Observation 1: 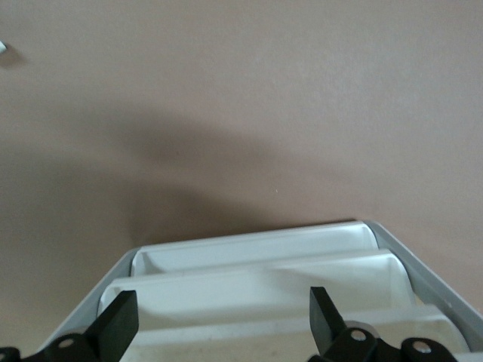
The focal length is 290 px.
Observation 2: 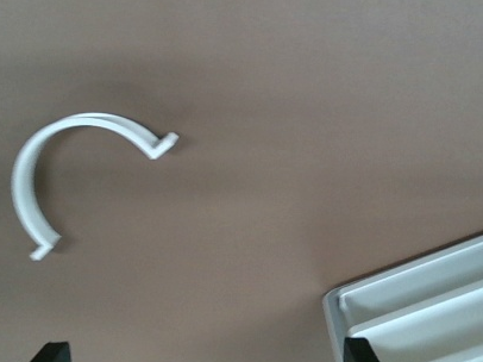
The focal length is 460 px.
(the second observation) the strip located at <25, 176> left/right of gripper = left
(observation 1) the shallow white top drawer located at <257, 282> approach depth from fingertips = 0.08 m
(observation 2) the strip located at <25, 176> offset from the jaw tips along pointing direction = 0.30 m
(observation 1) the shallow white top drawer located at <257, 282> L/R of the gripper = right
